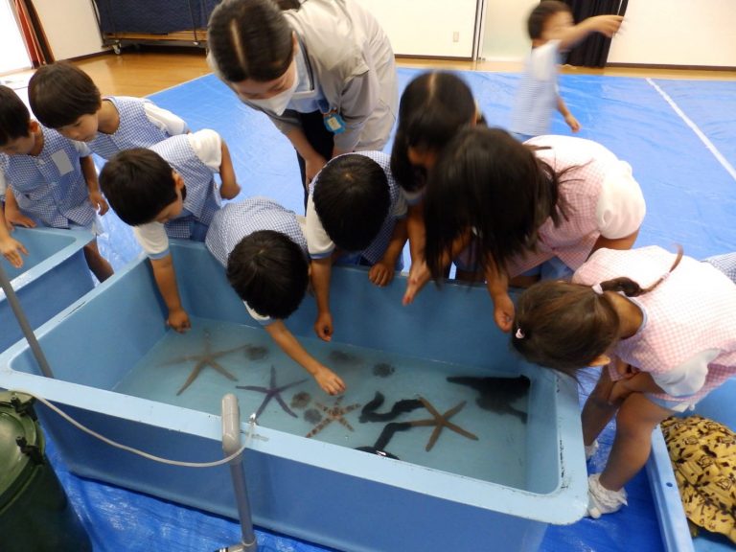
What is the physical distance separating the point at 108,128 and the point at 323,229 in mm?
765

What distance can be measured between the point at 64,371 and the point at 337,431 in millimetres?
676

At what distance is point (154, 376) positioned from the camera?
135 cm

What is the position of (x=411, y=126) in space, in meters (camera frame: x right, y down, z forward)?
(0.09, -0.29, 0.93)

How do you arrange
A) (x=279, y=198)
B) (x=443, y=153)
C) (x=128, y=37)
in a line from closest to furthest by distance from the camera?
(x=443, y=153) → (x=279, y=198) → (x=128, y=37)

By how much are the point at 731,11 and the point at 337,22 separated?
16.0 ft

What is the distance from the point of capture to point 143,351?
54.9 inches

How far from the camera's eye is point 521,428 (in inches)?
46.1

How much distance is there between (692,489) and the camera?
3.36 feet

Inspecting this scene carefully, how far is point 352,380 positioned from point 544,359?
64 cm

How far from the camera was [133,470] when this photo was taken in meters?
1.05

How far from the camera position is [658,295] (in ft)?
2.69

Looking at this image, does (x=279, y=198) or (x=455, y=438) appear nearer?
(x=455, y=438)

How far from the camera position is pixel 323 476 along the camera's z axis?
0.80m

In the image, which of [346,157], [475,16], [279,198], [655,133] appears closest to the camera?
[346,157]

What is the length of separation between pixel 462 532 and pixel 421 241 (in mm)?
632

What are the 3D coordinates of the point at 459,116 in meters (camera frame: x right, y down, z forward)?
(0.18, -0.31, 0.92)

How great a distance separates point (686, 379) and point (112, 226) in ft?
7.13

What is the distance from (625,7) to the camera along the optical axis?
14.0ft

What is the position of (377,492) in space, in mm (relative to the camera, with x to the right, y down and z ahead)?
(15, 352, 775)

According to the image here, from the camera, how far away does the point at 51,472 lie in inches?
33.2

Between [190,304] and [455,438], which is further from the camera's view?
[190,304]

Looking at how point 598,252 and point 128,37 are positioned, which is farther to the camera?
point 128,37
